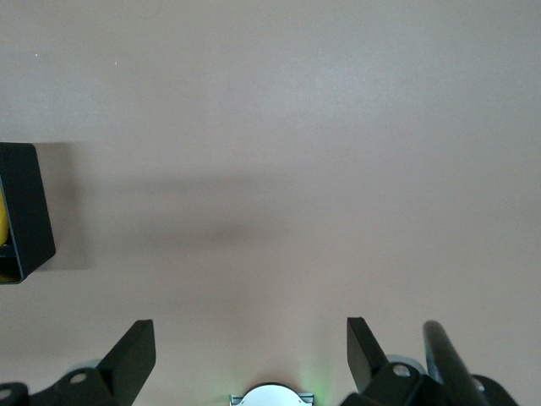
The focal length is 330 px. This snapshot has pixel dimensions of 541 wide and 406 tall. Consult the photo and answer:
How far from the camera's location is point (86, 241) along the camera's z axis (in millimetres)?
641

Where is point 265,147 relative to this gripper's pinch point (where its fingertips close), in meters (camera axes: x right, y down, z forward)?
(-0.003, -0.162, 0.428)

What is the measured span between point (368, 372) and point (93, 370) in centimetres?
9.4

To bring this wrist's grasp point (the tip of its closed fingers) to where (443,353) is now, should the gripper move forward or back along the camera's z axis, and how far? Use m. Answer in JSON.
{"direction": "back", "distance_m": 0.042}

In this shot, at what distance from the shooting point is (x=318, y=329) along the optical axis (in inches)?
26.67

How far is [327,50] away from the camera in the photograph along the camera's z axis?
0.55 meters

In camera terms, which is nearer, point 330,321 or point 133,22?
point 133,22

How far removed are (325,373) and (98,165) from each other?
62.7 centimetres

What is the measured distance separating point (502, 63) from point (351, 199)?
34.1 cm

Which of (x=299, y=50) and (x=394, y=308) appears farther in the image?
(x=394, y=308)

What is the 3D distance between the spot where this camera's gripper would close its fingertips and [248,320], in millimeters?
545

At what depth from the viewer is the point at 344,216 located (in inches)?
24.38

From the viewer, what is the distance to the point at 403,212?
616 millimetres

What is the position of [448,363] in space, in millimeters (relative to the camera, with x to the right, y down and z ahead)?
(61, 55, 113)

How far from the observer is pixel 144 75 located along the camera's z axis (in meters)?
0.57

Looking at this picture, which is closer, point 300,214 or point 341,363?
point 300,214

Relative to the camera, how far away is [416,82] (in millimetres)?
561

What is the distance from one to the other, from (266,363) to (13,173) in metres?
0.59

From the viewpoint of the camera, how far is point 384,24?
21.27 inches

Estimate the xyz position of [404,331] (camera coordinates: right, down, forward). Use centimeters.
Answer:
(27.4, 26.5, 67.5)

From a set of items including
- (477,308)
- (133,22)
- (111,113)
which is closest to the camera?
(133,22)

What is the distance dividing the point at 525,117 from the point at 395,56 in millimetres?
257

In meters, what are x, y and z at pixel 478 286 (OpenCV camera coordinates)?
(0.410, 0.164, 0.648)

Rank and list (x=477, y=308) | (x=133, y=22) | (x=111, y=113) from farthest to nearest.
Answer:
(x=477, y=308), (x=111, y=113), (x=133, y=22)

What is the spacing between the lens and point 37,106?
581mm

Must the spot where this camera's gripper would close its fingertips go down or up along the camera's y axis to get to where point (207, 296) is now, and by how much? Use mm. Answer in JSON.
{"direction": "down", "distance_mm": 127}

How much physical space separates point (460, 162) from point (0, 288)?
3.074 feet
